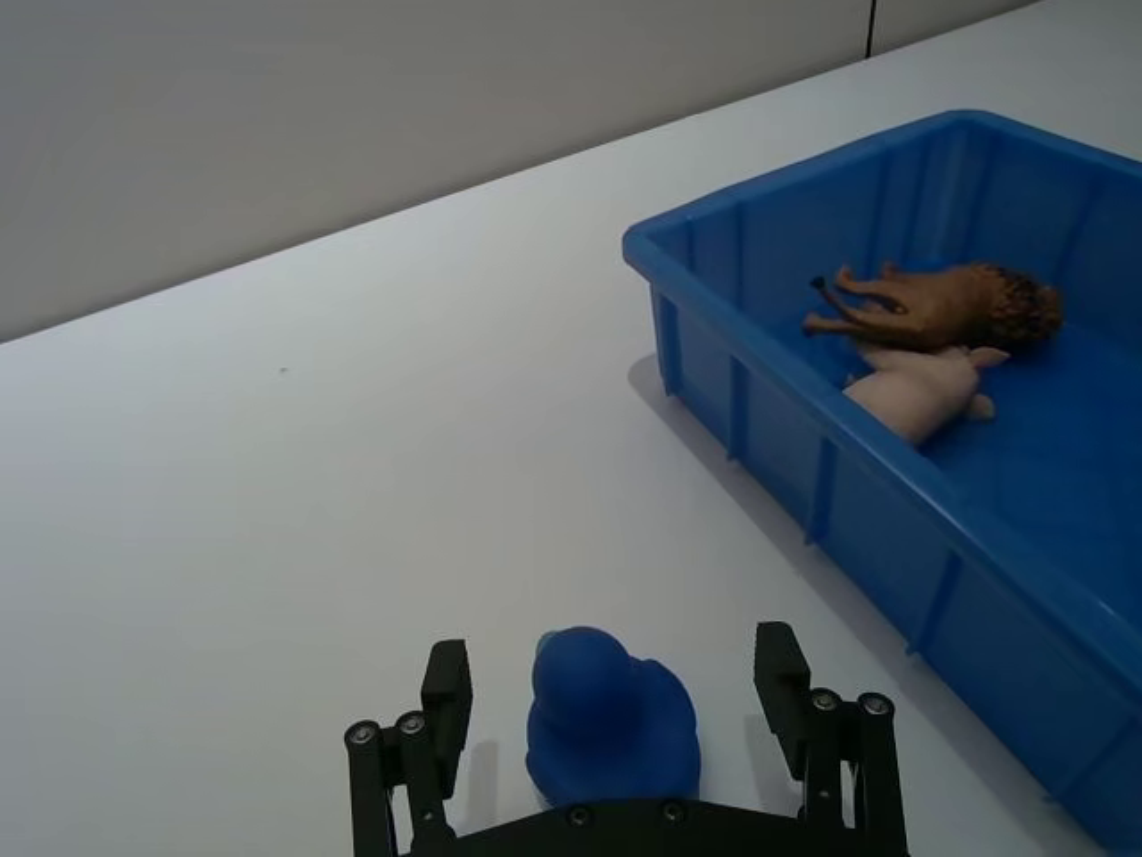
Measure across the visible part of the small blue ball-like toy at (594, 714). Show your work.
Actual size ≈ 4.3 cm
Opposite edges: (528, 718), (692, 709)
Size in the image = √((692 - 528)² + (718 - 709)²) = 164 px
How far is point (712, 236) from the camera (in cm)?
28.0
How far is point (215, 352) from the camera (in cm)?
37.4
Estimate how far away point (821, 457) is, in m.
0.198
